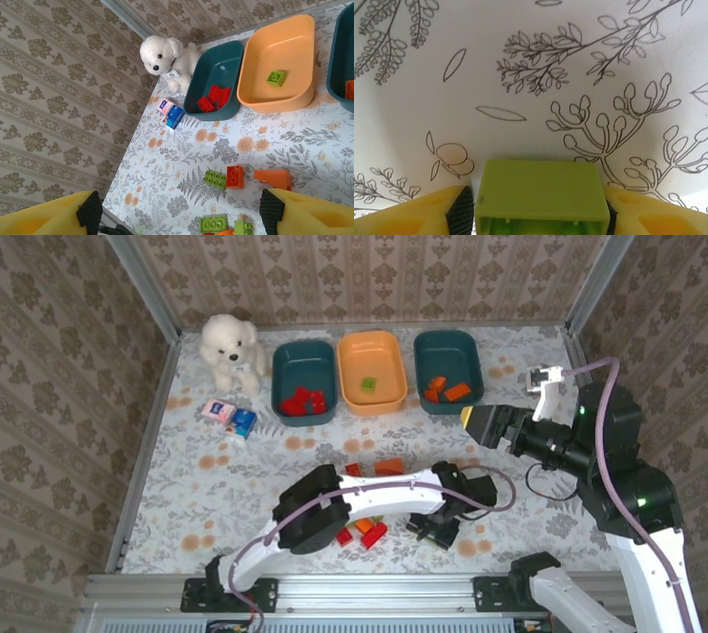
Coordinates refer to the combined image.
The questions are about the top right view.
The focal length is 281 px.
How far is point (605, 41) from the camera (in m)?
0.068
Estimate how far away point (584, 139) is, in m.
0.082
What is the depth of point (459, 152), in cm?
8.5
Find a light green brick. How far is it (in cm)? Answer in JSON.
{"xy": [541, 200], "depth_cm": 6.8}
